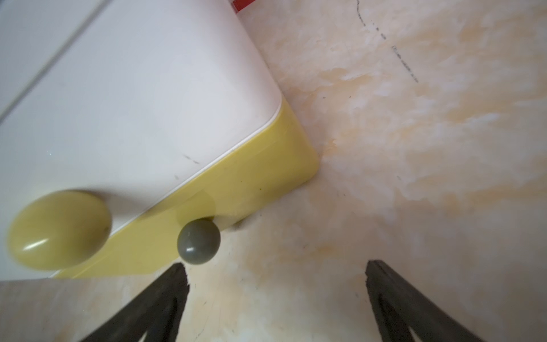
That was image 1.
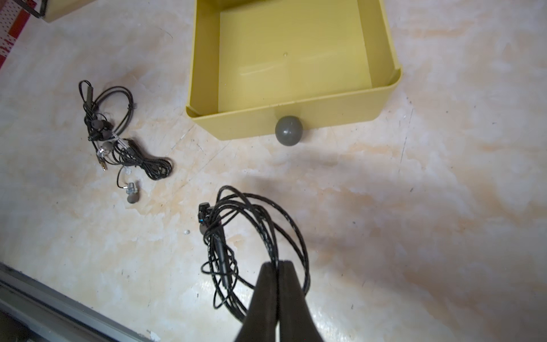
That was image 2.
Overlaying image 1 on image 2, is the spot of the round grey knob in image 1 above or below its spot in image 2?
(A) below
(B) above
A
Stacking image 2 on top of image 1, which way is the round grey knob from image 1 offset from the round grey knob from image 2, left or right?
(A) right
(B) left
B
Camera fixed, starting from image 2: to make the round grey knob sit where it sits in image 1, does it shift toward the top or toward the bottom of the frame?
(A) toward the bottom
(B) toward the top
A
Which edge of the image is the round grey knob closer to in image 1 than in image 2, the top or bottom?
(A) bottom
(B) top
A
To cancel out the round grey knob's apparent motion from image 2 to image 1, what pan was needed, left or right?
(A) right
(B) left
B
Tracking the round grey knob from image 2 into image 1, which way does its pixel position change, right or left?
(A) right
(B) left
B
